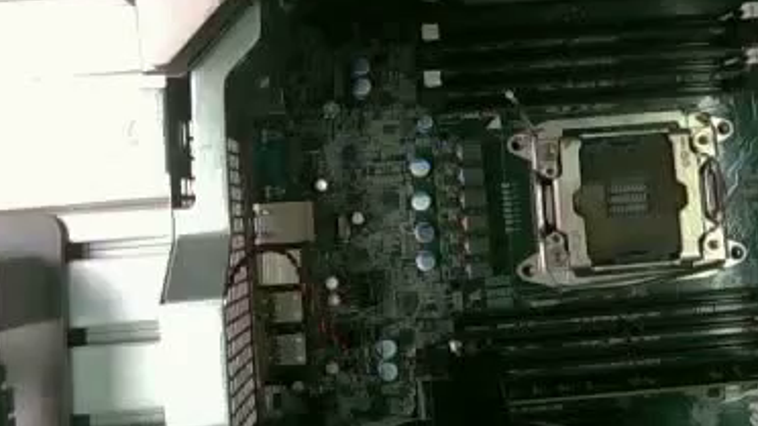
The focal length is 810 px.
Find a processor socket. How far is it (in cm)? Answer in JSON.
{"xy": [626, 186], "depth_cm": 35.7}
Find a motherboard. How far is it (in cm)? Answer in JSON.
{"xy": [671, 208], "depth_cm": 35.7}
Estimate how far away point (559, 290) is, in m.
0.355
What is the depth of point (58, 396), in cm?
36.6
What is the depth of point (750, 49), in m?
0.351
